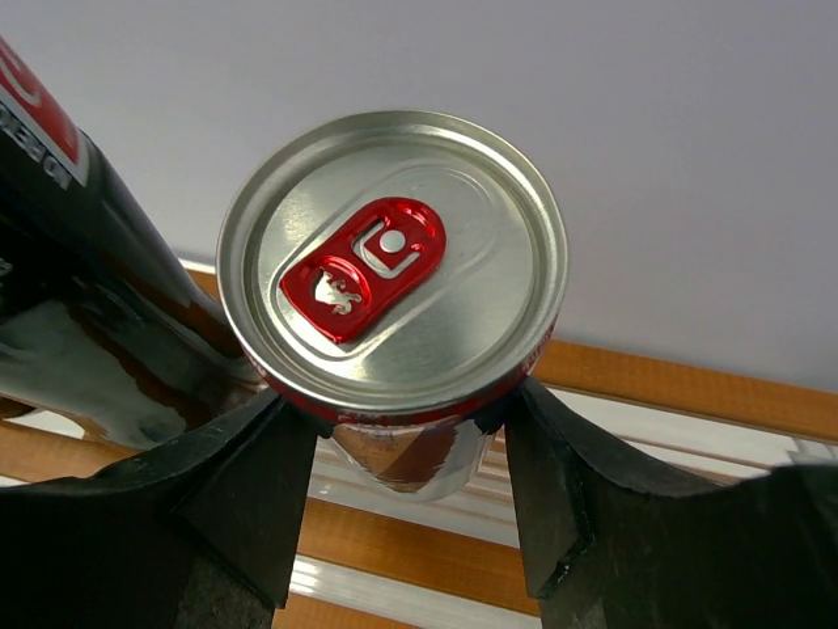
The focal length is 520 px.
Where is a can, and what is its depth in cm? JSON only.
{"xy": [390, 261], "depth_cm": 7.3}
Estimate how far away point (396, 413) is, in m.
0.07
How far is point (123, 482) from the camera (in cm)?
6.4
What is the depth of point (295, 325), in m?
0.07
